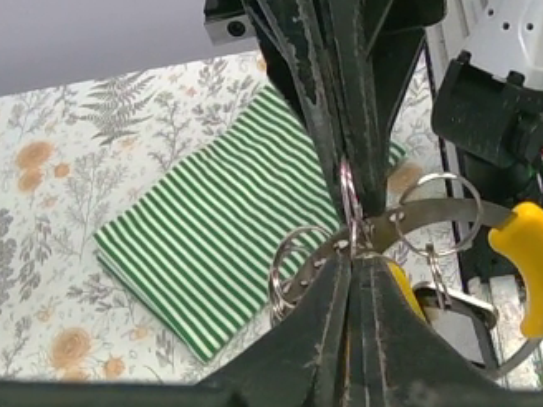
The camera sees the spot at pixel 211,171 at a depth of 693 mm.
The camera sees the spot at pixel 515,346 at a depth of 504 mm.
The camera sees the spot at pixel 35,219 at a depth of 748 mm.
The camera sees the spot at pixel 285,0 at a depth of 152 mm.
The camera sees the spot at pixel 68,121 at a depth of 833 mm.
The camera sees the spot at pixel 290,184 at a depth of 661 mm.
